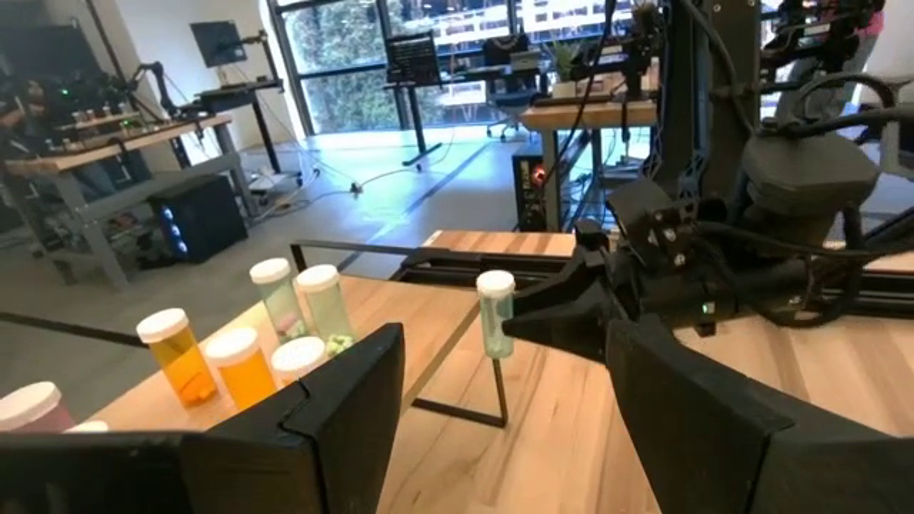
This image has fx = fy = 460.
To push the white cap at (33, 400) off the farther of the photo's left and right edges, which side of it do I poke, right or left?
Left.
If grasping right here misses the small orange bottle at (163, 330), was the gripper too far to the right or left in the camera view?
Right.
